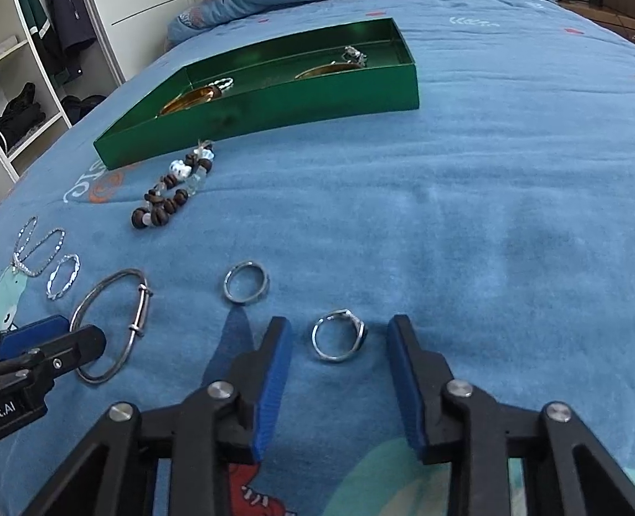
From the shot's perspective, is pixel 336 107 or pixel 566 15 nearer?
pixel 336 107

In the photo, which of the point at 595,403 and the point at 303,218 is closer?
the point at 595,403

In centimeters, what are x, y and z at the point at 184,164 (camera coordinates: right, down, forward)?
(-10.0, -6.8, 23.1)

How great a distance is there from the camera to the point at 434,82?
0.805ft

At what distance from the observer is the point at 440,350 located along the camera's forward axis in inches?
4.19

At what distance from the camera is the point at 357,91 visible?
21.4 centimetres

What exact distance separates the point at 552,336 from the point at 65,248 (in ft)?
1.052

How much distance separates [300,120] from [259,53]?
0.767 ft

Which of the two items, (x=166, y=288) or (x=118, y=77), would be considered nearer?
(x=166, y=288)

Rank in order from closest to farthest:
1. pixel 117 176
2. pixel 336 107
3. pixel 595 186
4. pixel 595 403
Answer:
pixel 595 403 < pixel 595 186 < pixel 336 107 < pixel 117 176

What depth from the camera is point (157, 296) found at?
6.17 inches

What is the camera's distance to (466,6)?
51.5cm

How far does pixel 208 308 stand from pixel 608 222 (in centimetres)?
18.8

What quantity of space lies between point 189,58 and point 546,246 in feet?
2.632

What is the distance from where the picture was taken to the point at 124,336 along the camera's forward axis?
5.78 inches

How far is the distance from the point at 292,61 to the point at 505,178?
331 mm

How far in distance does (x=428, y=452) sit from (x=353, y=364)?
0.170 feet

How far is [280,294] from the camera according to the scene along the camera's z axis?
0.454 feet

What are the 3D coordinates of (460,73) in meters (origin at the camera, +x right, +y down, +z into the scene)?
(0.127, -0.164, 0.252)

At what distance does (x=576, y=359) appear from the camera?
87 mm

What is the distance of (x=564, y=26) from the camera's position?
1.190 ft

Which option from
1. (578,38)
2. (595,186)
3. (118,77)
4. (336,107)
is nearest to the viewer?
(595,186)

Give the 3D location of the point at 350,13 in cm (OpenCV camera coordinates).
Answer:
(6.5, -54.0, 60.7)
